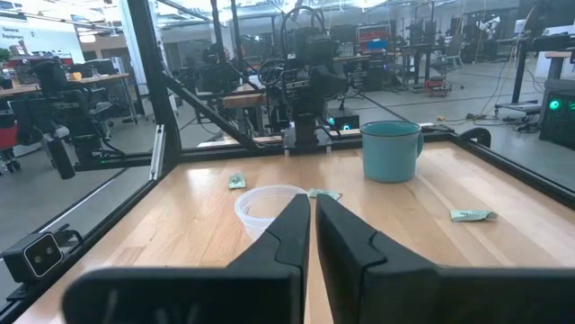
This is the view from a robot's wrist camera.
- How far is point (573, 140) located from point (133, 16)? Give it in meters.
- That's roughly 3.651 m.
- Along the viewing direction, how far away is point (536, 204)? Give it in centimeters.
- Approximately 43.2 cm.
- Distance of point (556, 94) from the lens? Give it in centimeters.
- Its depth is about 290.2 cm.
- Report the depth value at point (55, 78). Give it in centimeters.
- 71.8 cm or so.
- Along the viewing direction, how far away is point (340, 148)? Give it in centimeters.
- It's about 76.2 cm away.
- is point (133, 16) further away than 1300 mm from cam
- no
